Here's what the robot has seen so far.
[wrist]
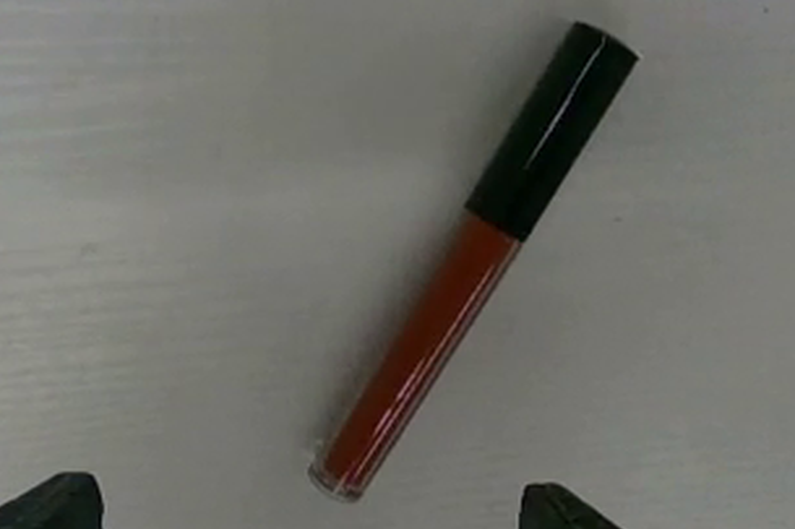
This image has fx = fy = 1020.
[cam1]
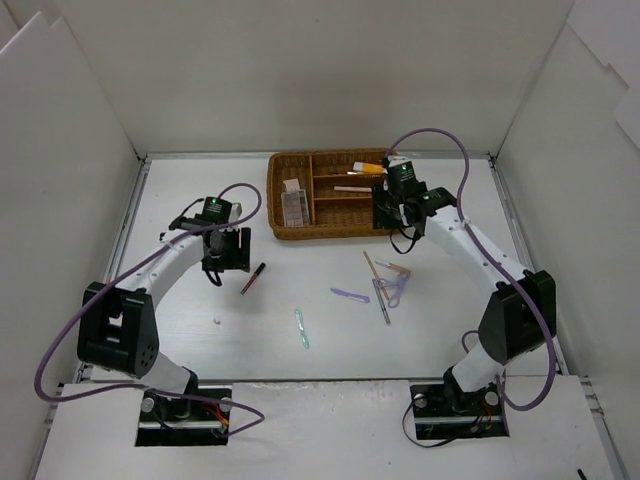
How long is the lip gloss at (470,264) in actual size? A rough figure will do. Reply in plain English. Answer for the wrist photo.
About 0.10 metres.

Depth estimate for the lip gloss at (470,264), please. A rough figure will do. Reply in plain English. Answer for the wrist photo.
The camera is 0.19 metres from the lip gloss at (470,264).

